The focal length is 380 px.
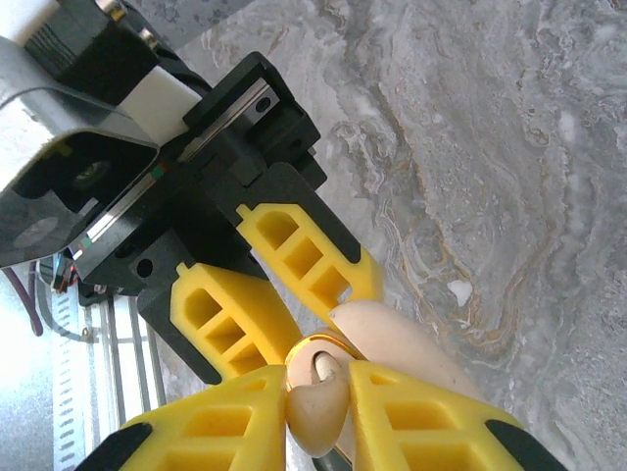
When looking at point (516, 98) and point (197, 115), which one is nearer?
point (197, 115)

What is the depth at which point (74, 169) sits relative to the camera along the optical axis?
0.249 feet

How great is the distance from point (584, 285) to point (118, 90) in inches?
12.97

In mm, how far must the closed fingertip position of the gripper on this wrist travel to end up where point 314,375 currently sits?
13

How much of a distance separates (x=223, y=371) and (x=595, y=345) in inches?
10.94

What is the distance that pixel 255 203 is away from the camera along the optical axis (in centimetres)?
11.6

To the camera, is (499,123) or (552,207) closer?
(552,207)

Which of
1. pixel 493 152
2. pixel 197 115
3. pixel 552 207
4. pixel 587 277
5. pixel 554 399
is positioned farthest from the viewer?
pixel 493 152

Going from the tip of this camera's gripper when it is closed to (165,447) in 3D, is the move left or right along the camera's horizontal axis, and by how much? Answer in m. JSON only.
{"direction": "left", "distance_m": 0.024}

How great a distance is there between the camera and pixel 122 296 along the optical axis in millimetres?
438

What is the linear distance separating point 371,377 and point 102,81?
0.083 meters

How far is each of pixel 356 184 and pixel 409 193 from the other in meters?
0.056

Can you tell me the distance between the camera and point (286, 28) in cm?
52.5

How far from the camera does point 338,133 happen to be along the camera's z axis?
42.3cm

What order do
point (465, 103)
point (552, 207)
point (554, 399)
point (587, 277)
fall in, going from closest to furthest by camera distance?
point (554, 399) → point (587, 277) → point (552, 207) → point (465, 103)

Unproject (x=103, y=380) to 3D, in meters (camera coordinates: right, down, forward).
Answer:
(-0.223, 0.152, 0.401)

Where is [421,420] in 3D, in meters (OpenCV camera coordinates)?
(0.020, 0.035, 0.072)

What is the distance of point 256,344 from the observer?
0.118 meters

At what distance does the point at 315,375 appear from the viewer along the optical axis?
10.6 cm

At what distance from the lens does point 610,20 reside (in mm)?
367

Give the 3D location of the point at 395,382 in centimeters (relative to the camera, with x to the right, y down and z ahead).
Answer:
(1.7, 3.0, 7.9)

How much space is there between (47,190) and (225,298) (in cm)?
5.7

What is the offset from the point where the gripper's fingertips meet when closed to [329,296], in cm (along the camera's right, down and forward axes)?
(0.4, -1.6, 2.8)

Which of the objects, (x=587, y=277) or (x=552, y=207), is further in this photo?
(x=552, y=207)

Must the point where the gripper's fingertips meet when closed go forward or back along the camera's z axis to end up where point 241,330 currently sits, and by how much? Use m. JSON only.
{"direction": "forward", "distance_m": 0.032}

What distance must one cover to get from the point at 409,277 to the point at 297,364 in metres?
0.243

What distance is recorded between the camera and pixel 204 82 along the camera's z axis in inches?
6.50
